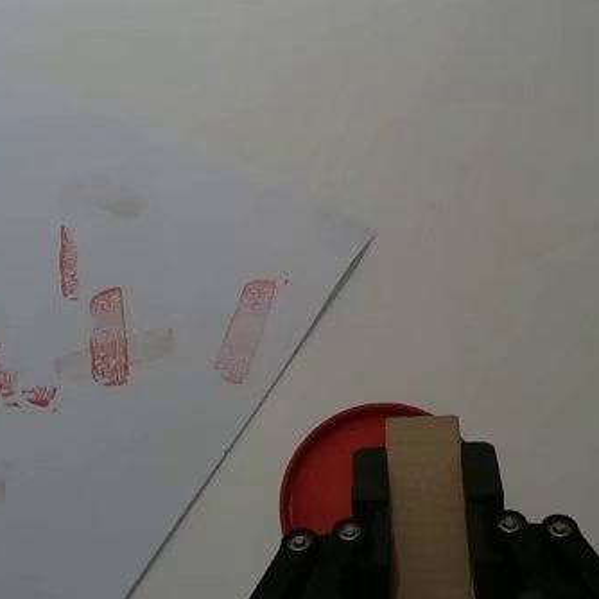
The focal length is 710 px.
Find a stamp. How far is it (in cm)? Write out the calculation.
Location: (424, 510)
Edge pixels: (392, 515), (465, 512)
Apparent size = sqrt((465 - 392)**2 + (515 - 512)**2) = 73 px
Physical size ~ 1.6 cm
Distance = focal length * physical size / apparent size = 710 * 1.6 / 73 = 15.6 cm
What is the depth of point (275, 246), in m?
0.285
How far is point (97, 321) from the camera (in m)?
0.265
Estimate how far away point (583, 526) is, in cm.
22.7
